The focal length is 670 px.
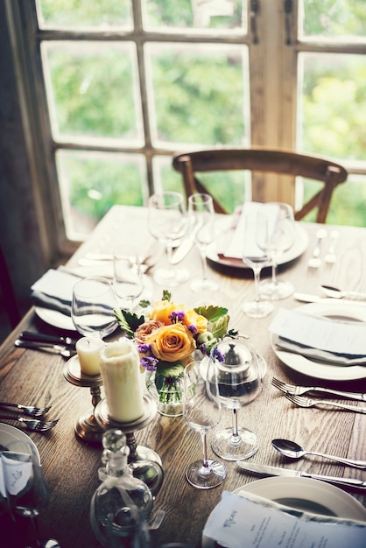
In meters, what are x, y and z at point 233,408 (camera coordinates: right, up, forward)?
(0.08, -0.22, 1.09)

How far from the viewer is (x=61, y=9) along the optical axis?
2.56 meters

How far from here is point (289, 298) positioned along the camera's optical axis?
162 centimetres

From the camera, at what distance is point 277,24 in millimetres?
2336

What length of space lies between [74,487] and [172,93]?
1812 millimetres

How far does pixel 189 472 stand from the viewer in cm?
115

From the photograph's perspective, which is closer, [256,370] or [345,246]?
[256,370]

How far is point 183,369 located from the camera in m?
1.16

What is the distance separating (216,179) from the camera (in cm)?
272

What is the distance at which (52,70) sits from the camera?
2.70 m

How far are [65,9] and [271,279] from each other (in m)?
1.49

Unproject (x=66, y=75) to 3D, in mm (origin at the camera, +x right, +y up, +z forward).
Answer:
(-467, 798, 2691)

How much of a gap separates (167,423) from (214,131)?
1.60 m

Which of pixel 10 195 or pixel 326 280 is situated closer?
pixel 326 280

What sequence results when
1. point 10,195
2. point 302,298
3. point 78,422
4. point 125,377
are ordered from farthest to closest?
point 10,195 > point 302,298 > point 78,422 > point 125,377

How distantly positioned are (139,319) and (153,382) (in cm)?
13

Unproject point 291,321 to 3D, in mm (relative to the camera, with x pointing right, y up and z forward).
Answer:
(240, -106, 1484)

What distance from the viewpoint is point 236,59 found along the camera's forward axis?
2.46 meters

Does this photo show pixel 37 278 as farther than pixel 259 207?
Yes

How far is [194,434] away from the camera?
1238 mm

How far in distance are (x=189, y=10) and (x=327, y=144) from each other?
703 millimetres

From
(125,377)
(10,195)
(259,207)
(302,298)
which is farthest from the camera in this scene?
(10,195)

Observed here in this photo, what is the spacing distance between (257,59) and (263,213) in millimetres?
839
